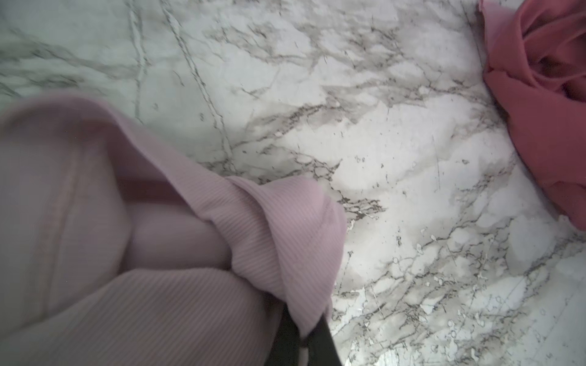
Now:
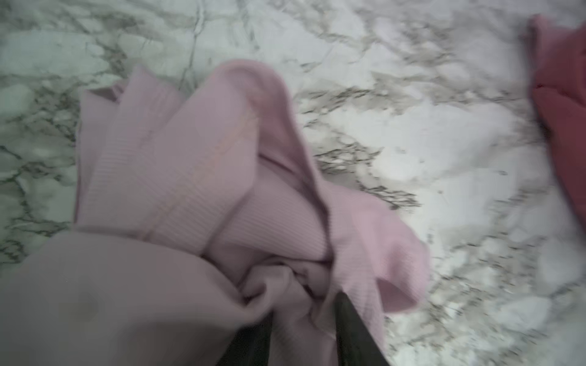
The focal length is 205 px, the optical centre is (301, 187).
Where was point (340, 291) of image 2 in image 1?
moved
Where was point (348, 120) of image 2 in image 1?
[303, 138]
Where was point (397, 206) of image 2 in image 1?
[363, 215]
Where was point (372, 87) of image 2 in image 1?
[324, 101]
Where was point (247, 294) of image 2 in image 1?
moved
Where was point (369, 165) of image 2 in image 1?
[330, 179]
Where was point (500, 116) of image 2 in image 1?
[456, 106]
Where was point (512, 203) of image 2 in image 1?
[477, 190]
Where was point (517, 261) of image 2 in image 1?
[488, 245]
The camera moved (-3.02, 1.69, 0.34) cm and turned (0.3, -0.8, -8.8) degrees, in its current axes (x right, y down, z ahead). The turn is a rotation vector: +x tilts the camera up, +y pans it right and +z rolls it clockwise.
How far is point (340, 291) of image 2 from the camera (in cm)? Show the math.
Match in image 1: it moved, so can't triangulate
Depth ≈ 9.0 cm
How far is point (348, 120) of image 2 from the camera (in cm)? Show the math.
Match in image 1: (303, 138)
Lens distortion: small
Without the rotation = (303, 138) rotated by (-0.3, 0.8, 8.8) degrees = (313, 140)
Parallax in x = 313 - 348 = -35 px
Pixels from centre = 313 - 301 = 12 px
Depth = (focal length · move right - pixels from centre · move ahead) / parallax = (205 · (-3.02) - 12 · 0.34) / (-35) = (-619.1 - 4.08) / (-35) = -623.18 / (-35) = 17.8 cm
